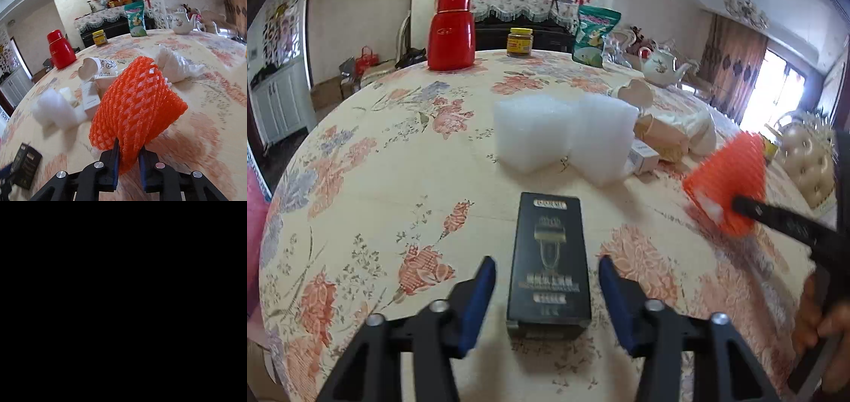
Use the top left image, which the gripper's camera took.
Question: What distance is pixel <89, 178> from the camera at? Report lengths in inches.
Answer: Approximately 2.3 inches.

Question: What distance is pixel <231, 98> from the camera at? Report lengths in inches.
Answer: Approximately 6.5 inches.

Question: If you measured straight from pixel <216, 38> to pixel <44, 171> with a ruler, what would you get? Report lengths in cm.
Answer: Approximately 88.7 centimetres.

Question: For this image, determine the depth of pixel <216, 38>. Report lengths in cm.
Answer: Approximately 47.5 centimetres.

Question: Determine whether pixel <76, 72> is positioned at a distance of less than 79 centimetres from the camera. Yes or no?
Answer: Yes.

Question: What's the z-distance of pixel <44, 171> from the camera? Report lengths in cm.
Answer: Approximately 15.5 centimetres.

